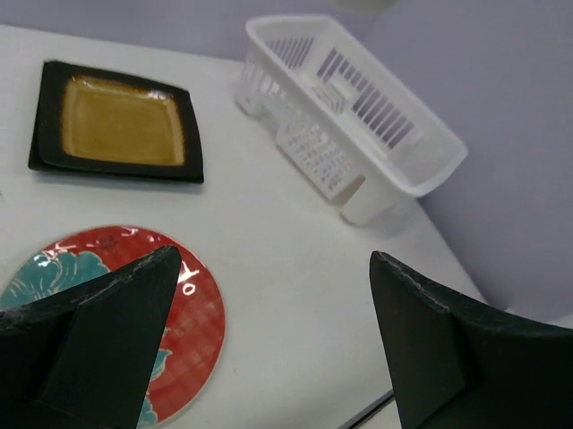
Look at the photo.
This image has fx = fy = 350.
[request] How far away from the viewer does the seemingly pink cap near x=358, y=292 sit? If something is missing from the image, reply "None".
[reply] None
